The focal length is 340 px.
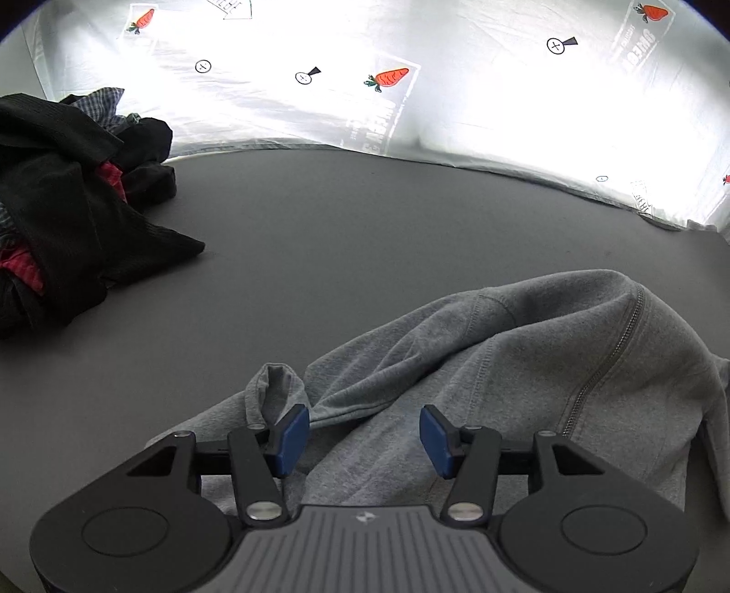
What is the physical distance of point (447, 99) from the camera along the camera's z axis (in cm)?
44.6

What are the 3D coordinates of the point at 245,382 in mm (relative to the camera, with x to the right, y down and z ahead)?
(-104, 45, 285)

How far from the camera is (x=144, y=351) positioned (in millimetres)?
295

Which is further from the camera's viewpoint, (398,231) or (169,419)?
(398,231)

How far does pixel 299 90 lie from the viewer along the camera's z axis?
466 millimetres

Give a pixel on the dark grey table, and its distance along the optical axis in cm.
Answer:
(342, 237), 40.7 cm

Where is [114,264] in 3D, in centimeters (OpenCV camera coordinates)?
(-31.0, -8.2, 33.4)

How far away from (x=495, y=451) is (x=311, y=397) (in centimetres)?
18.5

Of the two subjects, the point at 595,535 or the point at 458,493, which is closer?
the point at 595,535

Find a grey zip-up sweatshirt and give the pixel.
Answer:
[525,365]

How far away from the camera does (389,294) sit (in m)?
0.354

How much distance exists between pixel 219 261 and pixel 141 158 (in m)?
0.245

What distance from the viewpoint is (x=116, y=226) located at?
13.11 inches

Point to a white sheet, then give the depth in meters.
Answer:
[411,82], 0.428 meters

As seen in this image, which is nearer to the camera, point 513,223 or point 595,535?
point 595,535

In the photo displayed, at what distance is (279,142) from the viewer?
55.5cm

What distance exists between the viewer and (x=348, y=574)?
4.4 centimetres

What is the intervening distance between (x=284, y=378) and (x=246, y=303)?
0.394 ft

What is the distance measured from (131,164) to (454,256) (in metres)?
0.482

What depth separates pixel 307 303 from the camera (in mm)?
341
